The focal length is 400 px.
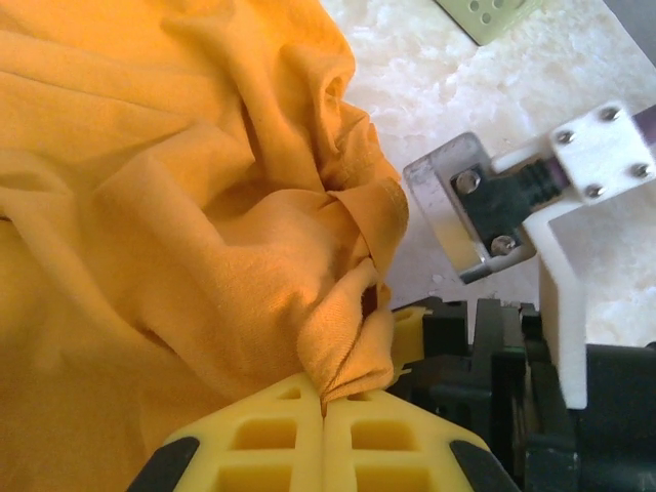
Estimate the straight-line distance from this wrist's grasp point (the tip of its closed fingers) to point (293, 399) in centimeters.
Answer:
1.6

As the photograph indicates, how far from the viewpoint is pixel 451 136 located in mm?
315

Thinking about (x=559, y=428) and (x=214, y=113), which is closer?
(x=559, y=428)

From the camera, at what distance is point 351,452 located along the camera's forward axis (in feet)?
0.199

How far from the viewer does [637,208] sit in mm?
359

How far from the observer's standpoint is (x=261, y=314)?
106mm

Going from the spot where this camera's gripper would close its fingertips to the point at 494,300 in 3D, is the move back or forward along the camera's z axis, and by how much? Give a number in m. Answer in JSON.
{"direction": "forward", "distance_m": 0.055}

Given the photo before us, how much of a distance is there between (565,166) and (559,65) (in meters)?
0.393

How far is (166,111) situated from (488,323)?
0.618 feet

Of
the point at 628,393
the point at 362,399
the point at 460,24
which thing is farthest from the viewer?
the point at 460,24

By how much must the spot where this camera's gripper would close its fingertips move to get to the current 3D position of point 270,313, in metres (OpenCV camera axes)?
(-0.014, -0.018, 0.012)

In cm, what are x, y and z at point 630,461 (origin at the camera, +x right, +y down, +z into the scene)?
(7.7, 5.3, 9.9)

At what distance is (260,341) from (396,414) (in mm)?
47

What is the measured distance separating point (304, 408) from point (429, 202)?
6.6 cm

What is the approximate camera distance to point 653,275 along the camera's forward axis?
0.336m

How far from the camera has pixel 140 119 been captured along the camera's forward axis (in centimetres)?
20.5

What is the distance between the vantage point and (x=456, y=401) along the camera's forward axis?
102 mm

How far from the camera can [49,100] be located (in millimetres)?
194

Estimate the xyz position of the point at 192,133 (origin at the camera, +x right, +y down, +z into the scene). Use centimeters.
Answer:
(-6.5, -5.8, 20.3)

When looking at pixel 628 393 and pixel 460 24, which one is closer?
pixel 628 393

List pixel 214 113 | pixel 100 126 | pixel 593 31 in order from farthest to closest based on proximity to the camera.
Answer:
pixel 593 31 > pixel 214 113 > pixel 100 126

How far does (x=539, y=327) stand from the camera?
0.131 meters

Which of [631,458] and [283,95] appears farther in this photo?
[283,95]

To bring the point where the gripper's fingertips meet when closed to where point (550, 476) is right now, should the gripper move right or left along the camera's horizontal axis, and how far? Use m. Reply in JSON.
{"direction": "right", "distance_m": 0.047}

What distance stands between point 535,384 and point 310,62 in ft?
0.663

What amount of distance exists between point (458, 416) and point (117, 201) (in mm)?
153

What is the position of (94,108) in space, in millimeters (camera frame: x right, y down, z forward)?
(-113, -71, 199)
